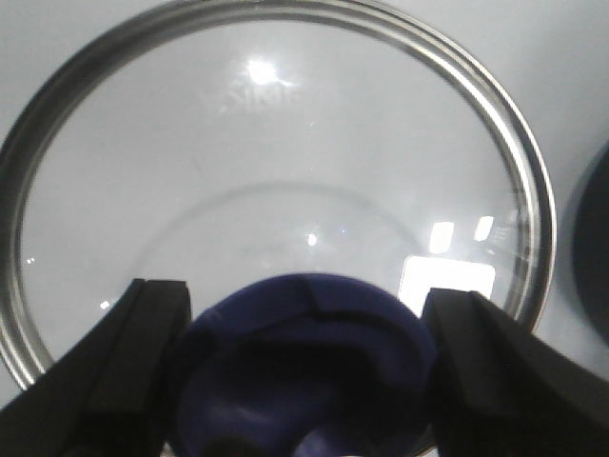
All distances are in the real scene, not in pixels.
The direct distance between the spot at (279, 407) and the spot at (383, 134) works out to 17 cm.
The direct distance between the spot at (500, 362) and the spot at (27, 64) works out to 23 cm.
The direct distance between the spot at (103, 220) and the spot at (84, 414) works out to 18 cm.
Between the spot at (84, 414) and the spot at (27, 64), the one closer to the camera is the spot at (84, 414).
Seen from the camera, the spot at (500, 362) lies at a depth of 9 cm.
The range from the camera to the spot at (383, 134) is 23 cm.
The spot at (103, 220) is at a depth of 23 cm.
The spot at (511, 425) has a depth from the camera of 8 cm.
